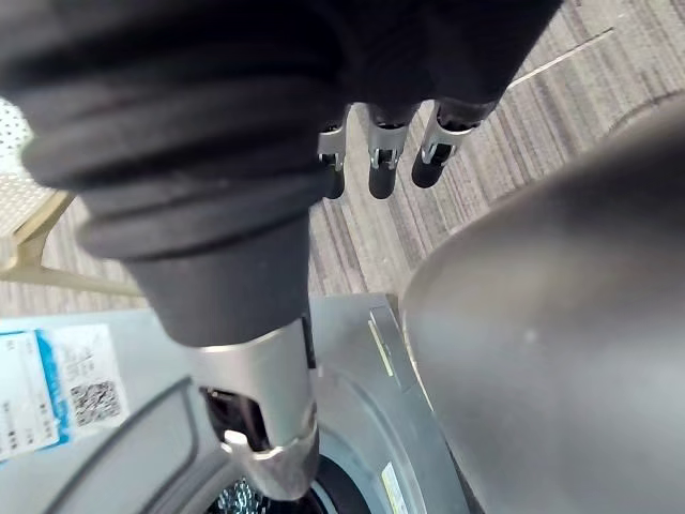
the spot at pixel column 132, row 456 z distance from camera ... 0.185 m.
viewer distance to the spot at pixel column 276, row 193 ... 0.053 m.
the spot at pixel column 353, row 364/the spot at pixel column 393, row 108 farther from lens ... The spot at pixel column 353, row 364.
